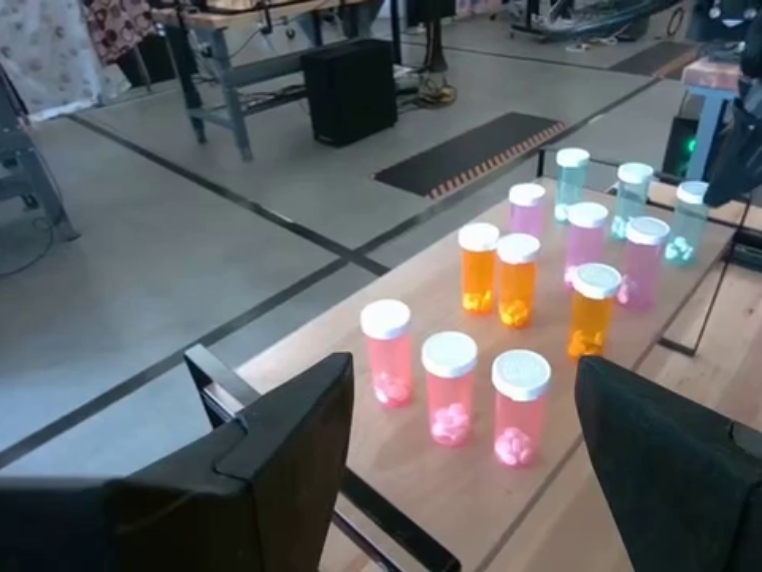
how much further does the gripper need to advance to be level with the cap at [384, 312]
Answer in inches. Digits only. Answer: 6.1
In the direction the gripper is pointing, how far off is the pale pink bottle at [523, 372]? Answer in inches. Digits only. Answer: 4.3
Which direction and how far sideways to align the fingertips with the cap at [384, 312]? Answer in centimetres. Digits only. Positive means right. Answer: -3.4
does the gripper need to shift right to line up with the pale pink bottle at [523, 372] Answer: yes
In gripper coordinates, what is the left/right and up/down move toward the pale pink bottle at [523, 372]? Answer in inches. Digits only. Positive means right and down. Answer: 1.3, 2.3
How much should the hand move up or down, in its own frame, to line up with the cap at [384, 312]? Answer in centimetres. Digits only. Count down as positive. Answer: 4.9
